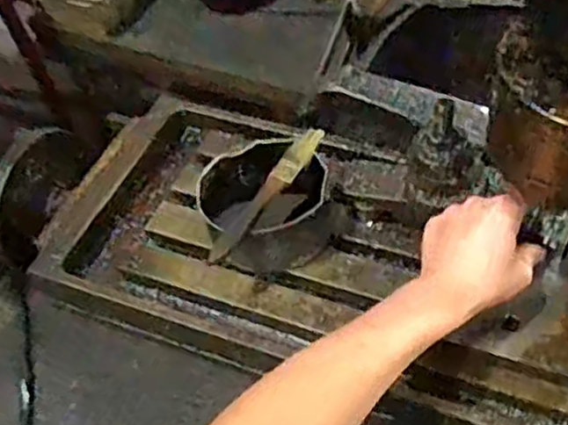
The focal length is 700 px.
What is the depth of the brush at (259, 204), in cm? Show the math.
Edge pixels: (319, 129), (211, 264)
Actual size across the line of sight: about 14.0 cm
Size in pixels = sqrt((319 - 211)^2 + (264 - 129)^2) = 173 px
Depth = focal length * actual size / size in pixels = 700 * 14.0 / 173 = 56.6 cm
